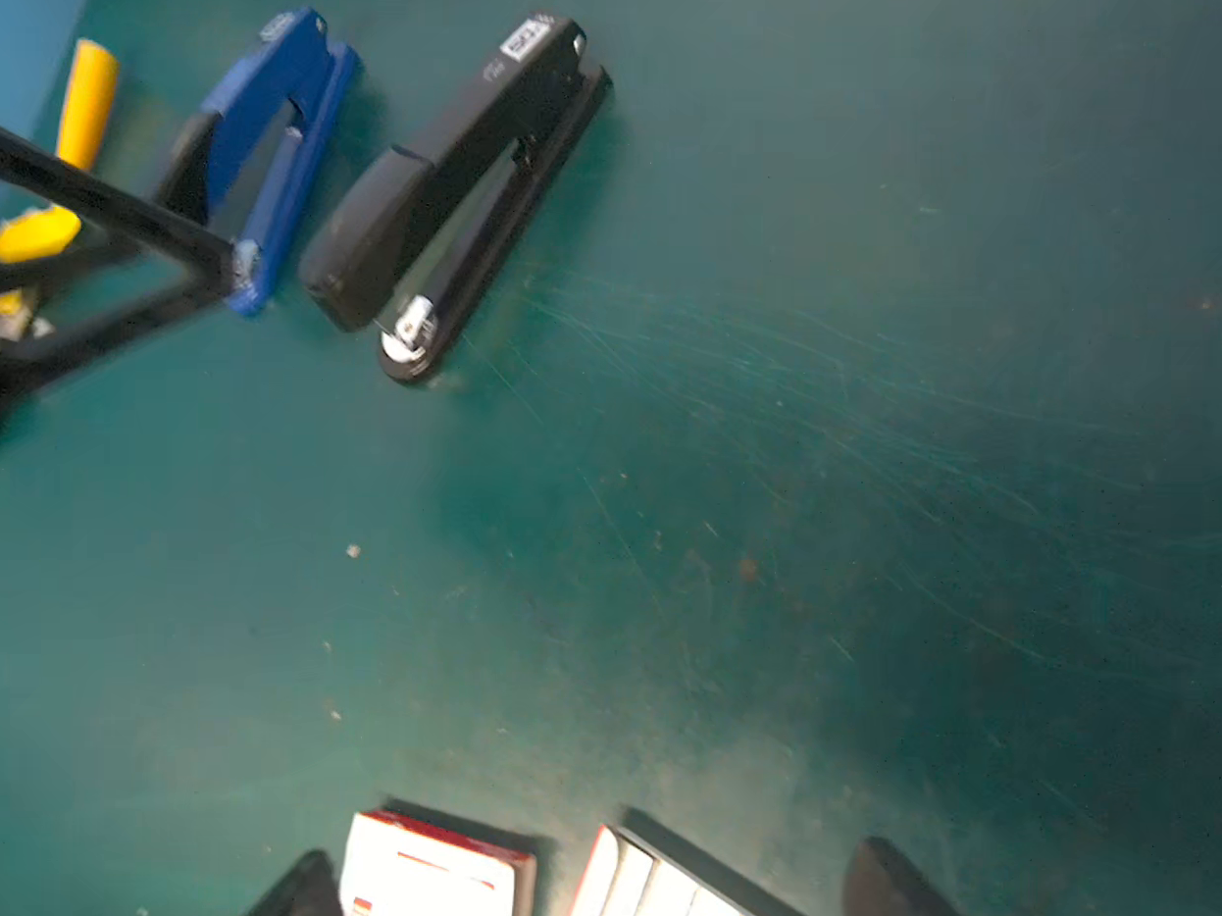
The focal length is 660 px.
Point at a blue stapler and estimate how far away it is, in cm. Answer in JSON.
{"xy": [296, 68], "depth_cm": 34.7}
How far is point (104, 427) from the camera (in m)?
0.40
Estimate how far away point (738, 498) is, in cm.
21.5
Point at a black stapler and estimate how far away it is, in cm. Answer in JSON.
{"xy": [526, 108], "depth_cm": 26.1}
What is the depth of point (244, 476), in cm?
32.8
